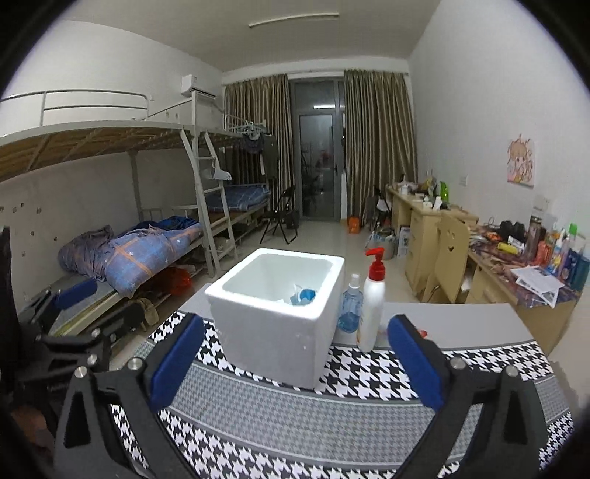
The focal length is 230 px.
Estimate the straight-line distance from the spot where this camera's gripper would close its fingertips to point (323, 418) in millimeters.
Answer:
250

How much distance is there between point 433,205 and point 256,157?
3024 millimetres

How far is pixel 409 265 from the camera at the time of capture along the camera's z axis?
6.480 feet

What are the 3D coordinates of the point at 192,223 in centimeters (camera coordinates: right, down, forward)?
(-93.0, -25.0, 189.3)

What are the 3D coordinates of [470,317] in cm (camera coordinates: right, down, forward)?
(43.5, 16.6, 42.0)

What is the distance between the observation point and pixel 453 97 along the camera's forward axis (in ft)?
4.919

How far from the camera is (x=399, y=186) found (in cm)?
265.9

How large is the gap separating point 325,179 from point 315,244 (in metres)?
1.446

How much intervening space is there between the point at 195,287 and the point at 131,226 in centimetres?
109.3

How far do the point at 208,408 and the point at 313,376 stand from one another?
0.176m

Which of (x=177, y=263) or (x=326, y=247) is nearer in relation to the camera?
(x=177, y=263)

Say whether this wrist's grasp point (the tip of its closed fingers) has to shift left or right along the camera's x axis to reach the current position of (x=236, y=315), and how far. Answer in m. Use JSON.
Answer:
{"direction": "left", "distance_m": 0.083}

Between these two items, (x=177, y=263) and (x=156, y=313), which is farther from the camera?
(x=177, y=263)

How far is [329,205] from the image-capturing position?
3982 mm

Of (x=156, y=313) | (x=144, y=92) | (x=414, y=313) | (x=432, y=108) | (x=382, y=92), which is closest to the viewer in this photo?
(x=414, y=313)

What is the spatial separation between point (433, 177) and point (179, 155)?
3.436 metres

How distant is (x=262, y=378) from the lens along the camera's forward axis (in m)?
0.339

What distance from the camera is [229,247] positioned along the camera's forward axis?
2247 mm

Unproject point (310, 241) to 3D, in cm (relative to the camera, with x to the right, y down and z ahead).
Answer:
(21.1, -13.2, 312.5)

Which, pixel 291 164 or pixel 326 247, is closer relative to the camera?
pixel 326 247

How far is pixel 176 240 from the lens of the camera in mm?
1588

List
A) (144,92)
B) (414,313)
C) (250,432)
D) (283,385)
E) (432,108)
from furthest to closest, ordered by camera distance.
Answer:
1. (432,108)
2. (144,92)
3. (414,313)
4. (283,385)
5. (250,432)

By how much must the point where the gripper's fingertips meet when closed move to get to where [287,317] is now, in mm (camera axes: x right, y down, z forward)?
(-11, 43, 134)

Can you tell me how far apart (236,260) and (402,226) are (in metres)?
1.896

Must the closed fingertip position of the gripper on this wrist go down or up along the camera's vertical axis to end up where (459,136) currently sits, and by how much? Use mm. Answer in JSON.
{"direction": "up", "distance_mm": 1182}

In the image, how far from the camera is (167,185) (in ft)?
8.435

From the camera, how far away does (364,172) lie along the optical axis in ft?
11.224
